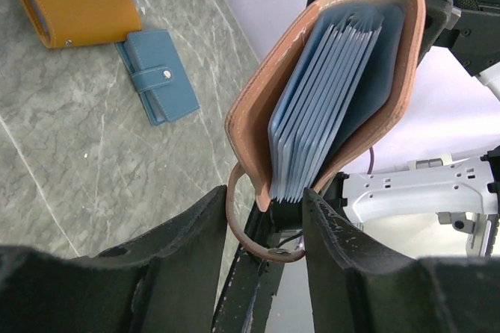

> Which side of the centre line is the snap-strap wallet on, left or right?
left
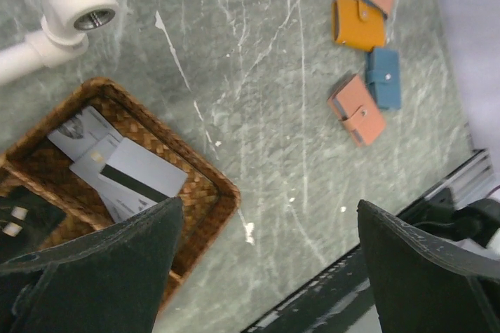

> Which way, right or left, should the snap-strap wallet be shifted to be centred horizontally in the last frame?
left
